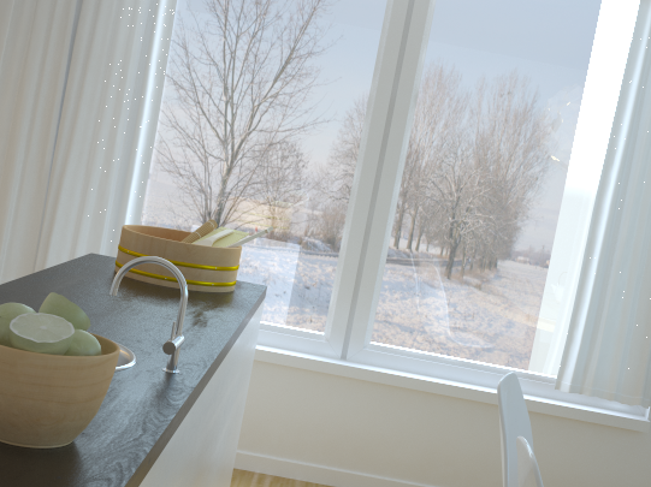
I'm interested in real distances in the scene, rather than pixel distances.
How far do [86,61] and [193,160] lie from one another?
0.61m

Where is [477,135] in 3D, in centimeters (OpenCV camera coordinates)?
(67, -48, 466)

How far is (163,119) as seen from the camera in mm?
4696

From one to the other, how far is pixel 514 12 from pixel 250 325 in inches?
85.7

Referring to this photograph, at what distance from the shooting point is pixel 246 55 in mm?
4662

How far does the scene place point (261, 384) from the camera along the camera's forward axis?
4.68 metres

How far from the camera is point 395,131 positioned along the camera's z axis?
4636 mm

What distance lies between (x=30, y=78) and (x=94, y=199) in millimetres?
569

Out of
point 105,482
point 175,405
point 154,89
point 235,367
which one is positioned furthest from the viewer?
point 154,89

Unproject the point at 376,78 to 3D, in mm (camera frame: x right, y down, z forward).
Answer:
(222, -721, 4638)

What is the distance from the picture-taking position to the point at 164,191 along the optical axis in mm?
4719

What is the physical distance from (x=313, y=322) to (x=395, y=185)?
709mm

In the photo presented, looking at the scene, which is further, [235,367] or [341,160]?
[341,160]

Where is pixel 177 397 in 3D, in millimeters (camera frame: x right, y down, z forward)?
(-261, 273, 1907)

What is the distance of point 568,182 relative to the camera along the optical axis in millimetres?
4663

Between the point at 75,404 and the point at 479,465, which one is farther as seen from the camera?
the point at 479,465

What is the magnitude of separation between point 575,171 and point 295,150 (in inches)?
48.9

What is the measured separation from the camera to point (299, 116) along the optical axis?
4676mm

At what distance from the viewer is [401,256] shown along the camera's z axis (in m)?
4.71

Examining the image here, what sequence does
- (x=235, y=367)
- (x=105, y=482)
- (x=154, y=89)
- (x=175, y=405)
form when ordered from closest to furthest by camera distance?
(x=105, y=482) → (x=175, y=405) → (x=235, y=367) → (x=154, y=89)

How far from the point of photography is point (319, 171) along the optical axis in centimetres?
469

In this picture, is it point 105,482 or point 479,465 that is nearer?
point 105,482

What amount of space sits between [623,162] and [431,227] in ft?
2.87
